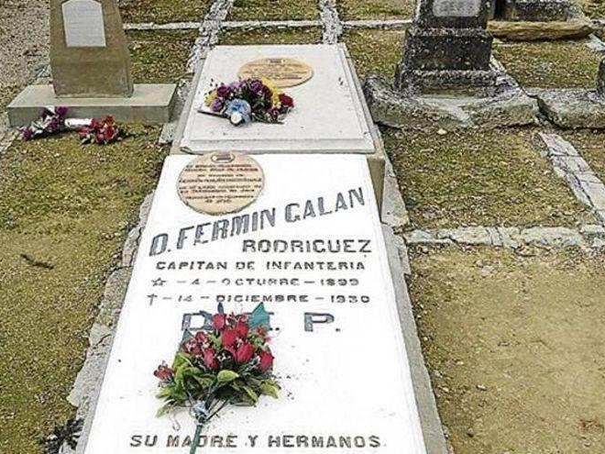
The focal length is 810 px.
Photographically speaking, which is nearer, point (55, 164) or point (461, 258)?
point (461, 258)

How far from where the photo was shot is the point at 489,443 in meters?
2.98

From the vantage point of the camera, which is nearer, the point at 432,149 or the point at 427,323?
the point at 427,323

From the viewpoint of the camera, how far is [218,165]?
3.75m

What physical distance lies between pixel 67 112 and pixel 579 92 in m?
3.75

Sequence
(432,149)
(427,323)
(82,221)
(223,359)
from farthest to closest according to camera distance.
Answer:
(432,149)
(82,221)
(427,323)
(223,359)

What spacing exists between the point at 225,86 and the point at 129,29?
421 cm

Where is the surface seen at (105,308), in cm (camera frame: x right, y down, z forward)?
(-92, 38, 372)

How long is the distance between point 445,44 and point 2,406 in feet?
13.2

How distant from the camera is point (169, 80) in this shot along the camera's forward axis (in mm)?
6737

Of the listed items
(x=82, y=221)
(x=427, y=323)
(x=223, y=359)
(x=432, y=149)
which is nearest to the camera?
(x=223, y=359)

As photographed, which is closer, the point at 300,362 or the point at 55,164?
the point at 300,362

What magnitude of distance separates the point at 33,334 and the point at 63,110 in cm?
258

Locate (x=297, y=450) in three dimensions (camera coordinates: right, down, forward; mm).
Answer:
(-14, 625, 2249)

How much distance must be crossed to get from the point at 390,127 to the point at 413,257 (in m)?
1.80

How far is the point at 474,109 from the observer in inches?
225

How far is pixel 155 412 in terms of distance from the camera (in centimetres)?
236

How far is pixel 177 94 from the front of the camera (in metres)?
6.20

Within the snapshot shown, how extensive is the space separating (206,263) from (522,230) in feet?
6.74

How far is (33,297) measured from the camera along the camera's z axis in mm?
3858

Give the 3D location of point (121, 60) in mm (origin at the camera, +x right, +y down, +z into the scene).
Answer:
(-1320, -1210, 5822)

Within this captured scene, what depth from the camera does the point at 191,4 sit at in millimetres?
9368

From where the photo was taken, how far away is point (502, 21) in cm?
826
